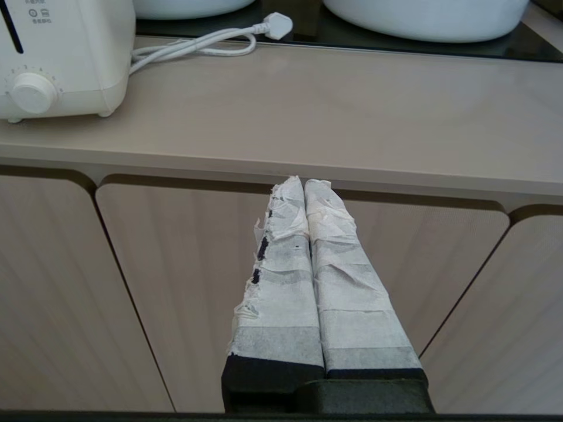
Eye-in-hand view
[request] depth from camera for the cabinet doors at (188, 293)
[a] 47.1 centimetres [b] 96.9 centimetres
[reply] [a] 47.1 centimetres
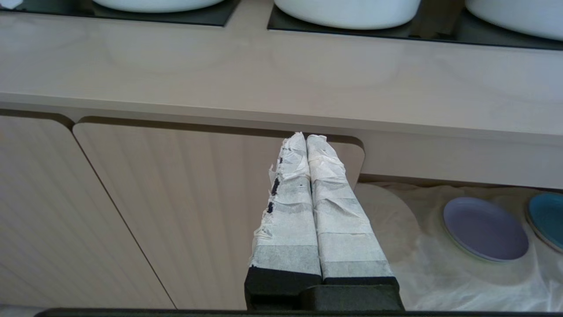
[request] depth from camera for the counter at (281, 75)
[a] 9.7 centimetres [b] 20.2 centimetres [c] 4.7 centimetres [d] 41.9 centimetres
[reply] [d] 41.9 centimetres
